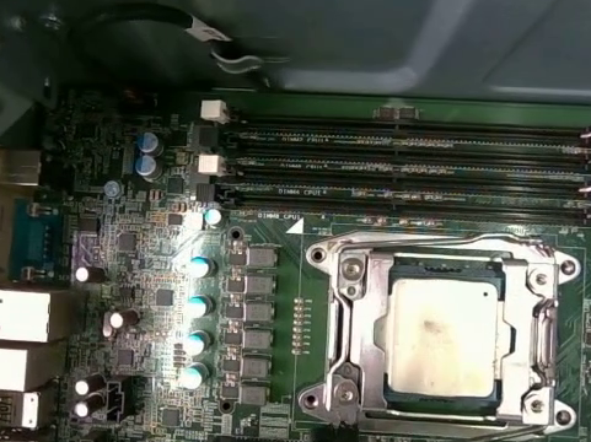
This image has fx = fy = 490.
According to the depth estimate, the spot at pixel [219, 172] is 17 centimeters from the camera.
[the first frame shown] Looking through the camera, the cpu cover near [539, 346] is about 18 centimeters away.
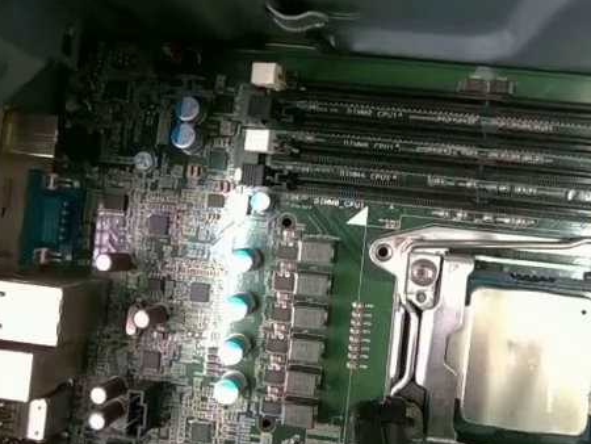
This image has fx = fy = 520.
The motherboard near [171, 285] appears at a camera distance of 18 centimeters.
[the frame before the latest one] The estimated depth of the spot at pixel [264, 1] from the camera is 14 centimeters.
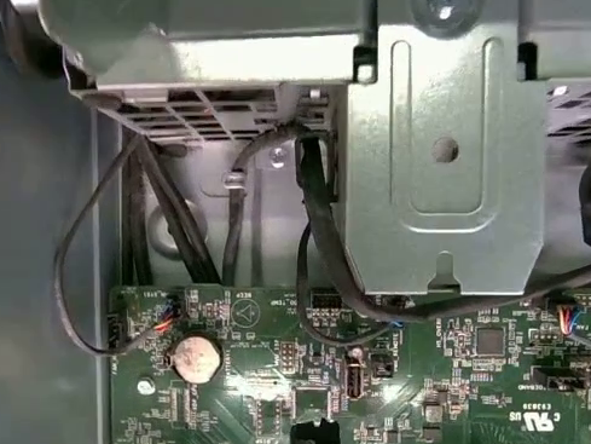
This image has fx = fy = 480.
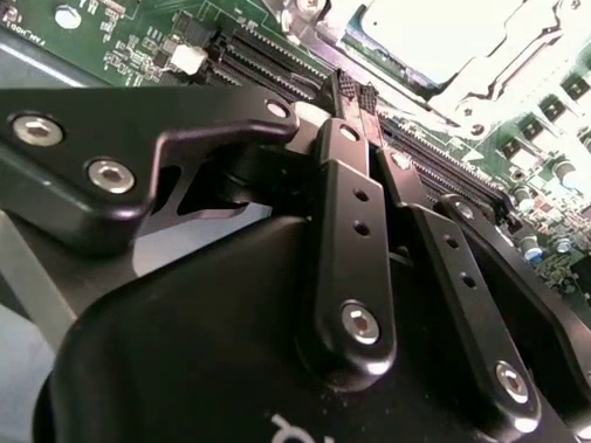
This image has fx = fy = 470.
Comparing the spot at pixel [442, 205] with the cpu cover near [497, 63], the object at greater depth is the cpu cover near [497, 63].
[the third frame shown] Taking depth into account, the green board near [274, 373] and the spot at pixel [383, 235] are 11 centimeters apart.
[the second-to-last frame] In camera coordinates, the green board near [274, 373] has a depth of 20 centimeters.
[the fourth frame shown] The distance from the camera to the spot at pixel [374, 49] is 16 centimeters.
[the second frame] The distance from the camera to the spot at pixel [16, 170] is 16 centimeters.
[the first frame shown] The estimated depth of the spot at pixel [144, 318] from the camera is 19 centimeters.
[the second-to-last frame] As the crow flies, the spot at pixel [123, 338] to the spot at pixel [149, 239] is 5 centimeters.
